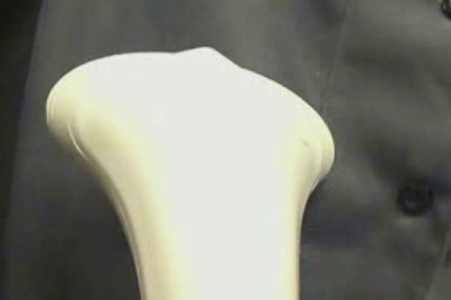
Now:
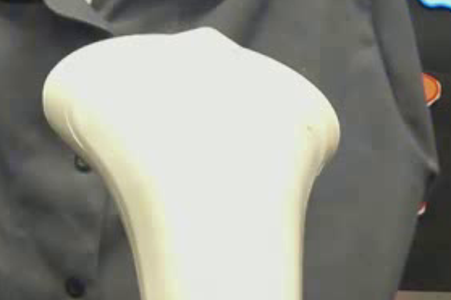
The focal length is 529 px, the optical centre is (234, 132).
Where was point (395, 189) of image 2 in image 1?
out of view
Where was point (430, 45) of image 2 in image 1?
out of view
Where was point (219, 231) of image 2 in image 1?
moved
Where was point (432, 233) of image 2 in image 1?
out of view
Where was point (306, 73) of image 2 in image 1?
out of view
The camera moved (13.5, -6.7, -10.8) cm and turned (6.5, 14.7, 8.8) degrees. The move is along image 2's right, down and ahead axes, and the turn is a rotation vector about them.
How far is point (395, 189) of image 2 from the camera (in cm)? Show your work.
In image 1: out of view, so can't triangulate
Depth ≈ 34.1 cm
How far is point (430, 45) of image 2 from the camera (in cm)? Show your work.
In image 1: out of view, so can't triangulate
Depth ≈ 107.3 cm
